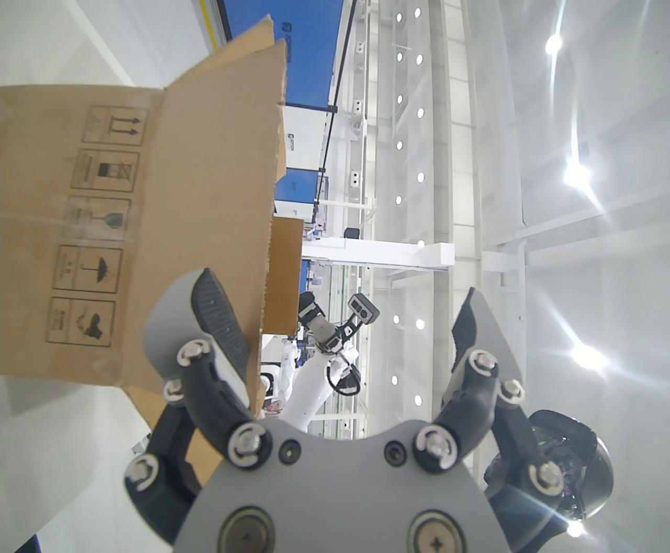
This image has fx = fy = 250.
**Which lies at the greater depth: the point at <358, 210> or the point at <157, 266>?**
The point at <358, 210>.

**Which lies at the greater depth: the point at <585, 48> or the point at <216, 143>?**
The point at <585, 48>.

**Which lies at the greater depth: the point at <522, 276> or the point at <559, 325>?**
The point at <522, 276>.

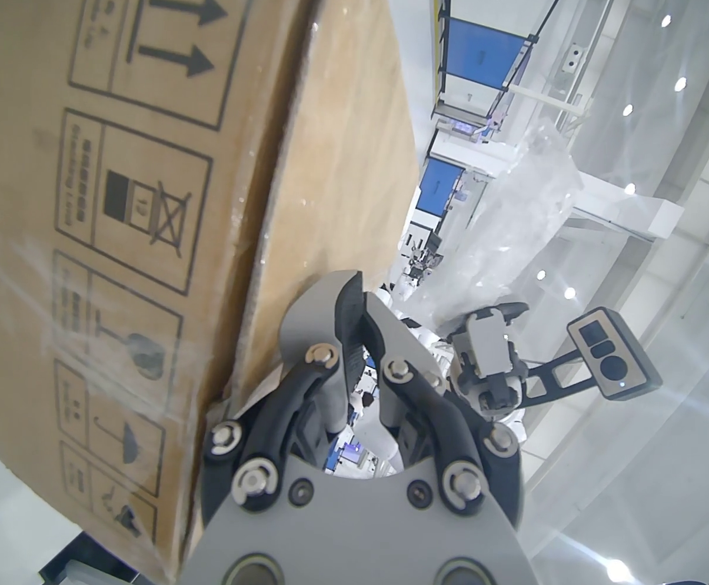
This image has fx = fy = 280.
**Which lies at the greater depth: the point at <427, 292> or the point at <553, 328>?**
The point at <553, 328>.

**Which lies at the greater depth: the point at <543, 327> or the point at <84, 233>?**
The point at <543, 327>.

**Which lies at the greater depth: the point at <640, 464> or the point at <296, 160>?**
The point at <640, 464>.

